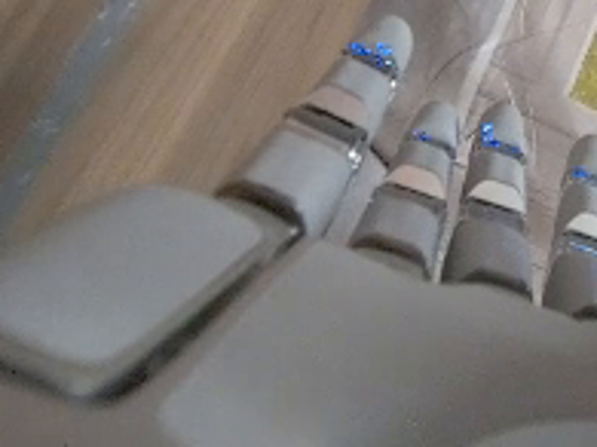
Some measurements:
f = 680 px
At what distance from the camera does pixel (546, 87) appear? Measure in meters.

0.474

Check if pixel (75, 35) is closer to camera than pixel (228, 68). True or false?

true

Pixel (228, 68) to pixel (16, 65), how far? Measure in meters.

0.128

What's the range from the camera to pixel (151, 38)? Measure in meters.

0.274

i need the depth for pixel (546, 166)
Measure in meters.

0.476

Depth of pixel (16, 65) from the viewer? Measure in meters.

0.225

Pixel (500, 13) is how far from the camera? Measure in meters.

0.482

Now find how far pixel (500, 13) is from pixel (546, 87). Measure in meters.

0.062

